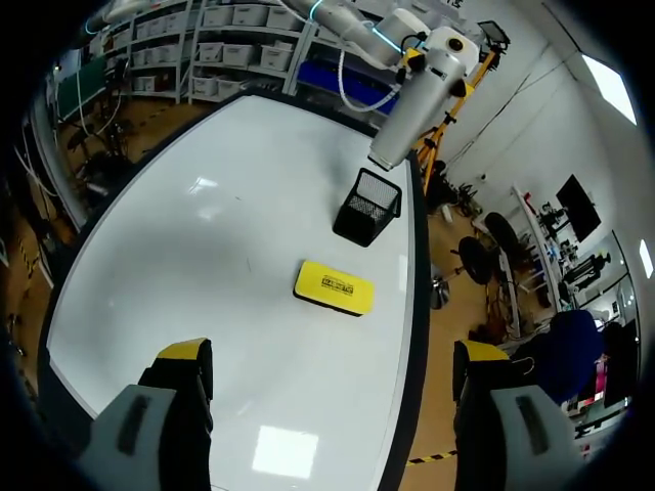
What's the distance between the eraser near 335,287 and the cup near 368,208? Reply in plain English.
Answer: Straight-line distance, the eraser near 335,287 to the cup near 368,208: 4.9 inches.
From where the camera stands, is the cup near 368,208 or the spot at pixel 212,311 closer? Reply in plain English.
Answer: Of the cup near 368,208 and the spot at pixel 212,311, the camera is closer to the spot at pixel 212,311.
How far does the camera sit from the eraser near 335,287? Reply in plain English.
Answer: From the lens, the eraser near 335,287 is about 11.4 inches away.
Compare the depth of the spot at pixel 494,249 and the probe near 401,127; which is closer to the camera? Reply in plain English.
Answer: Comparing the spot at pixel 494,249 with the probe near 401,127, the nearer to the camera is the probe near 401,127.
